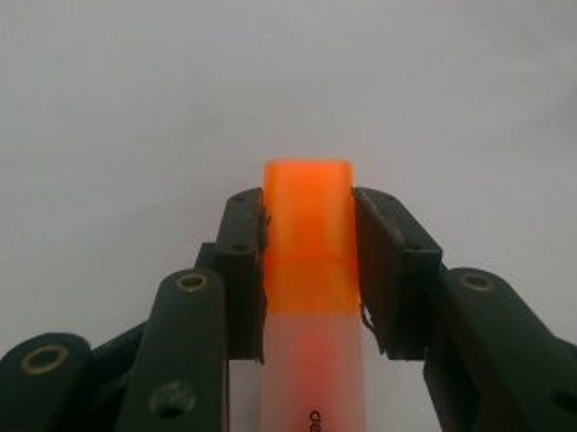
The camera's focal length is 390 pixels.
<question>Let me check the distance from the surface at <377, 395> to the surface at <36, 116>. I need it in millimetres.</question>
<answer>approximately 164mm</answer>
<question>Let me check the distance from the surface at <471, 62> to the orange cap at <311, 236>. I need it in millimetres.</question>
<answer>approximately 149mm</answer>
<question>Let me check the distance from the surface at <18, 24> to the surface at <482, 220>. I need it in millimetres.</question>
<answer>approximately 220mm</answer>
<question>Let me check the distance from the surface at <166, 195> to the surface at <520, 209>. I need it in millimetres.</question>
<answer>approximately 137mm</answer>
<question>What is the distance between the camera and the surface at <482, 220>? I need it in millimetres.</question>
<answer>approximately 153mm</answer>
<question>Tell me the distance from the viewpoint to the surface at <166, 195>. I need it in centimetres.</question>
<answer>approximately 14.3cm</answer>
